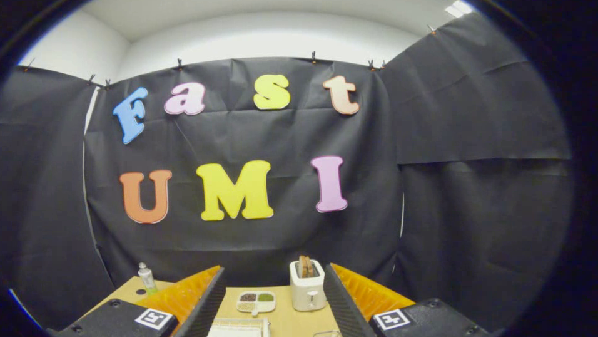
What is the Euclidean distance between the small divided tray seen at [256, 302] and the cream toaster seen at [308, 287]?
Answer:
23cm
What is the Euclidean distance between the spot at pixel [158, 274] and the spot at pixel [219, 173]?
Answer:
72cm
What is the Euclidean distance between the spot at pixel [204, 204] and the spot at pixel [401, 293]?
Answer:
121cm
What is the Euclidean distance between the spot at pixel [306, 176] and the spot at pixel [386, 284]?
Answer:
88cm
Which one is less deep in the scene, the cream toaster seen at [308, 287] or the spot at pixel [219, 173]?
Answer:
the cream toaster seen at [308, 287]
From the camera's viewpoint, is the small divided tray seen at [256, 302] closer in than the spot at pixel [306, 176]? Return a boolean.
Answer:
true
